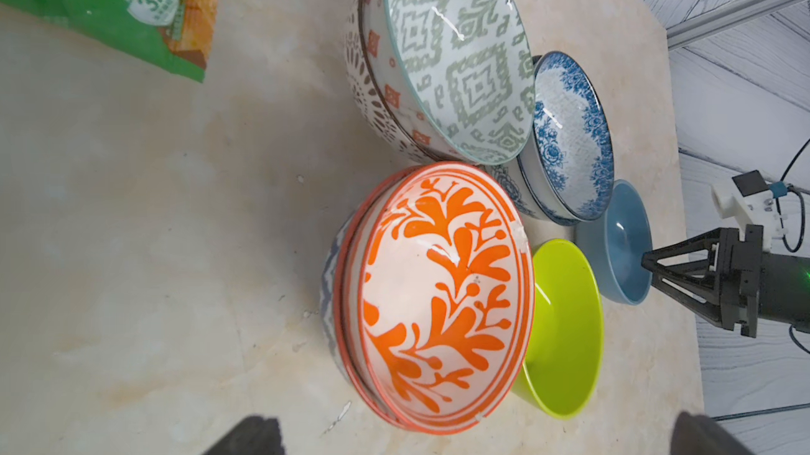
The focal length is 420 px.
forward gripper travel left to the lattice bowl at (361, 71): 5.2 inches
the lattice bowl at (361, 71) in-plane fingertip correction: Left: 1.8 inches / up: 1.8 inches
